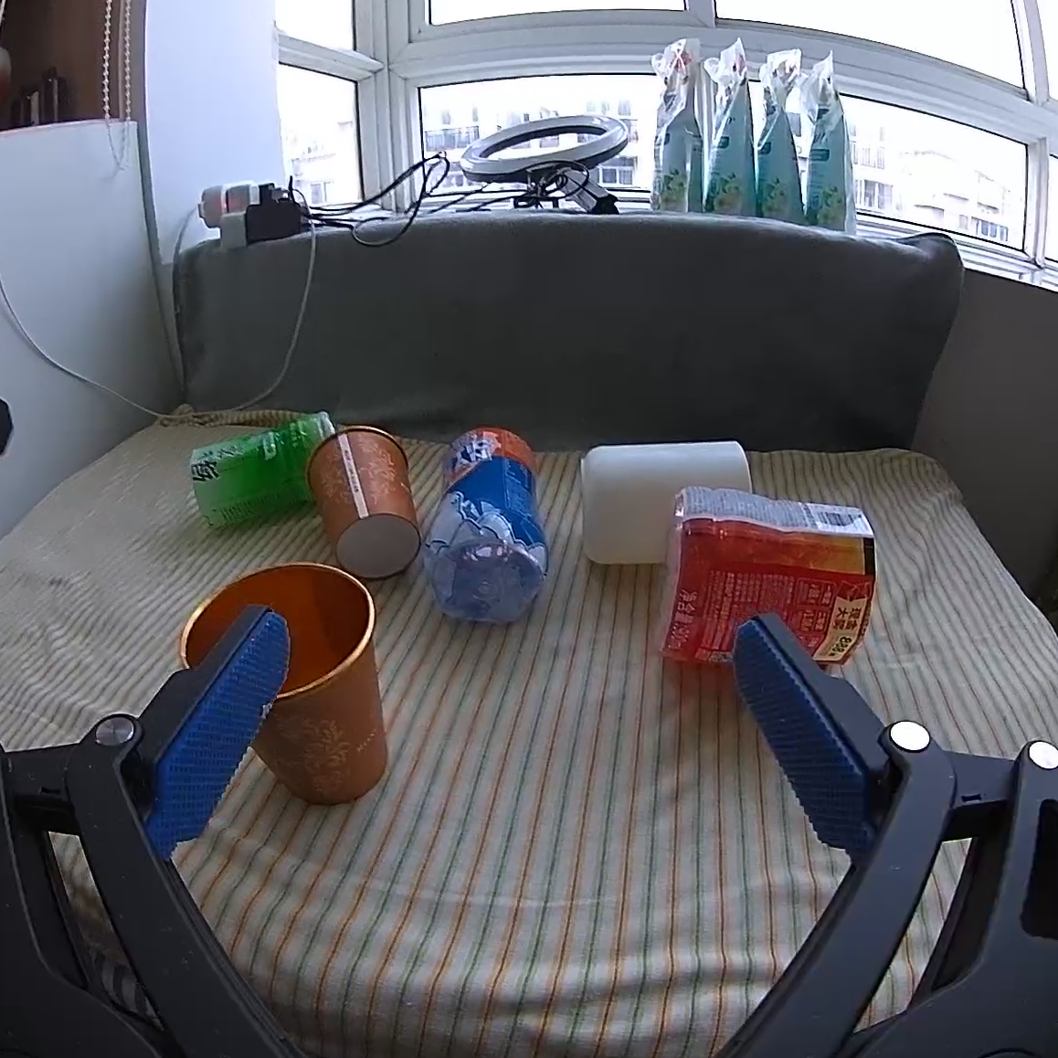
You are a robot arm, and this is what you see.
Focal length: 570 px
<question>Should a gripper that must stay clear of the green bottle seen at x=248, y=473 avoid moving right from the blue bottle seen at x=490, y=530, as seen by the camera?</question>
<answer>no</answer>
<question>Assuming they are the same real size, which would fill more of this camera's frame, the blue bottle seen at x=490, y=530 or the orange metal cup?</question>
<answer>the orange metal cup</answer>
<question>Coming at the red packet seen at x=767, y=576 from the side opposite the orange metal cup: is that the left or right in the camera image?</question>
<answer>right</answer>
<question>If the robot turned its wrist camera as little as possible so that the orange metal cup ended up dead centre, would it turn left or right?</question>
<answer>left</answer>
